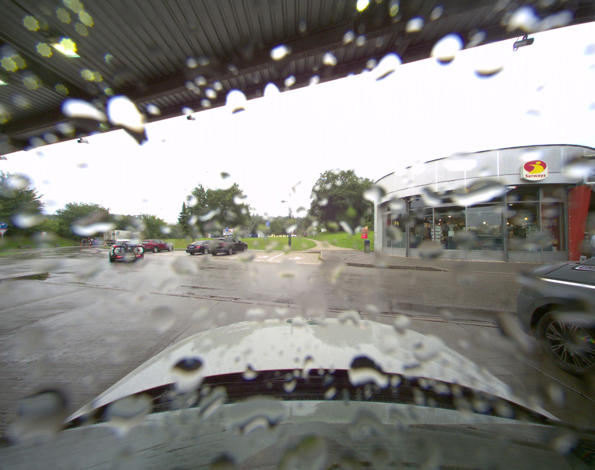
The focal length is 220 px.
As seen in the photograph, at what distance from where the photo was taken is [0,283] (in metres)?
7.69

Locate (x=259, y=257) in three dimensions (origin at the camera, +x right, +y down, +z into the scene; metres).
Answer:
(-3.27, 1.80, 17.10)

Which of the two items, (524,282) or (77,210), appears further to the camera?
(77,210)

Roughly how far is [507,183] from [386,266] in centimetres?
712

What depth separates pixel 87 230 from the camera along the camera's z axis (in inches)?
2200

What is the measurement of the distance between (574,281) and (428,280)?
17.2ft

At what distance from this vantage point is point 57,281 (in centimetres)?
826

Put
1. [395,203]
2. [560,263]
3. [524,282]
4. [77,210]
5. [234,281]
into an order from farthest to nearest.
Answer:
[77,210], [395,203], [234,281], [524,282], [560,263]

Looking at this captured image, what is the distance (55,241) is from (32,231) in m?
6.91

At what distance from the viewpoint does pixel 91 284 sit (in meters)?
7.58

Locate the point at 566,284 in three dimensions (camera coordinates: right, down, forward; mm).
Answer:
(2930, 555, 2464)

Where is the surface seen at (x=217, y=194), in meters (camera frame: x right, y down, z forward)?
(-19.36, -8.80, 50.91)

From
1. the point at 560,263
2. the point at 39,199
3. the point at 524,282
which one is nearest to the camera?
the point at 560,263

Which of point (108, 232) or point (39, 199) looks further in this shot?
point (108, 232)

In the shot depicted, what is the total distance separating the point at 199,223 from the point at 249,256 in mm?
39881

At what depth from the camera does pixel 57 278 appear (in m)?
8.91

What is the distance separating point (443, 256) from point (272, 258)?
1075cm

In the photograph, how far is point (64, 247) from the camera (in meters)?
48.2

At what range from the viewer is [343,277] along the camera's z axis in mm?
8048

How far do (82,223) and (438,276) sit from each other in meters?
76.4

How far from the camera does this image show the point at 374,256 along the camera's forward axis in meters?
13.8

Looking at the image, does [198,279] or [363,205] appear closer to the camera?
[198,279]

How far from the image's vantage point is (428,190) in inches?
493
